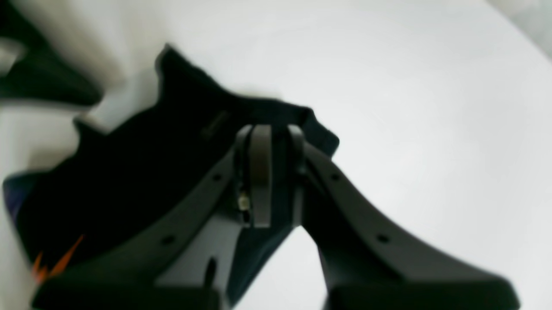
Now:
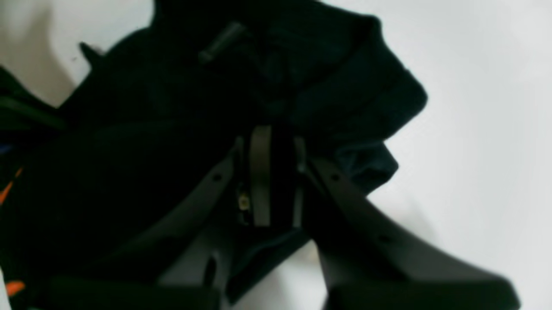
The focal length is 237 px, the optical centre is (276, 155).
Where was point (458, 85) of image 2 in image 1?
hidden
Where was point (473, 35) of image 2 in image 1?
[352, 158]
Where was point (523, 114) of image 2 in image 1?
hidden
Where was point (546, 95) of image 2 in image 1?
[380, 204]
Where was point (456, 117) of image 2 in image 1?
hidden
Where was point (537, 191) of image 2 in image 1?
hidden
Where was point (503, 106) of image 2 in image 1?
hidden
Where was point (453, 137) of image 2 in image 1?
hidden
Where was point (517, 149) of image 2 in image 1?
hidden
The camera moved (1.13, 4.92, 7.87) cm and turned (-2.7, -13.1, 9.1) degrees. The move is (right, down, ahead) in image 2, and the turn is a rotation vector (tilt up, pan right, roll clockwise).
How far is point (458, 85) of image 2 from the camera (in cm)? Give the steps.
Same point in image 1: hidden, so can't triangulate
Depth by eye ≈ 13.6 cm
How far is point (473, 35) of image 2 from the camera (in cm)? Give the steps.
Same point in image 1: (352, 158)
Lens distortion: small
Without the rotation = (352, 158) rotated by (2.7, 13.1, -9.1) degrees = (416, 129)
Shift in y = 129 - 35 = 94 px
Pixels from centre = 129 - 155 = -26 px
Depth = (focal length · move down - pixels from centre · move ahead) / shift = (237 · 4.92 - (-26) · 7.87) / 94 = (1166.04 - (-204.62)) / 94 = 1370.66 / 94 = 14.6 cm
